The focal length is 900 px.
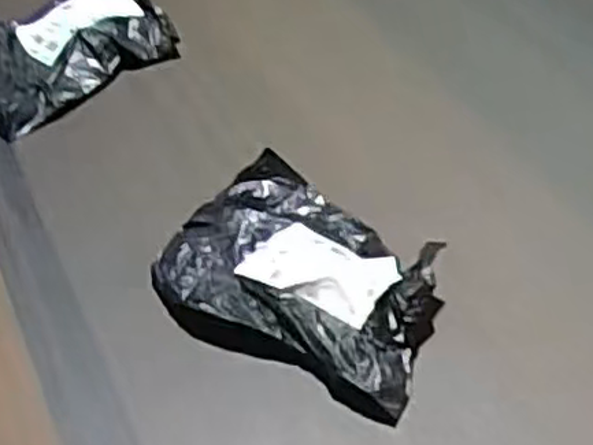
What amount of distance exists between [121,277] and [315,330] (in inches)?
6.39

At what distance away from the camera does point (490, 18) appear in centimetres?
118.5

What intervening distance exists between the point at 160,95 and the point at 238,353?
12.74 inches

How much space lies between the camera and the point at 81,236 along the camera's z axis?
733mm

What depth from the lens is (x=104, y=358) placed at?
647 millimetres

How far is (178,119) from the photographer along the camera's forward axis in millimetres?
848

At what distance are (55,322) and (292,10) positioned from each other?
0.488 m

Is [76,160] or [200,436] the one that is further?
[76,160]

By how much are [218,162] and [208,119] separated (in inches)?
3.40

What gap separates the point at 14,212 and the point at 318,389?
318 mm

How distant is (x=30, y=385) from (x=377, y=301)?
0.255 m

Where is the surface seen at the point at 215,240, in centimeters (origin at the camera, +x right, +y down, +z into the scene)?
(-6.3, 1.4, 70.6)

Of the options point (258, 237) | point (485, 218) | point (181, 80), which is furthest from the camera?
point (485, 218)

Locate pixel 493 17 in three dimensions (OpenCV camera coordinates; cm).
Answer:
(25.2, -26.3, 117.9)

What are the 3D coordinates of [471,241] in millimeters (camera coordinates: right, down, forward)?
(199, 22, 1037)

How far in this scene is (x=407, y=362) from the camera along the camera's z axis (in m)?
0.634

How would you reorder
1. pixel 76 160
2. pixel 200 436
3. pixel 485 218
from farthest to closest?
pixel 485 218, pixel 76 160, pixel 200 436

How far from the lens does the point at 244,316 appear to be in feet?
2.137

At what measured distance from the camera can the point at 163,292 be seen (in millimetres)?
674

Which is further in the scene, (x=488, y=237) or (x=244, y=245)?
(x=488, y=237)

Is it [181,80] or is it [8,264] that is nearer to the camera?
[8,264]

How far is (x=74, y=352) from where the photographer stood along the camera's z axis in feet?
2.148

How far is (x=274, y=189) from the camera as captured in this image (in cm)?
74.7
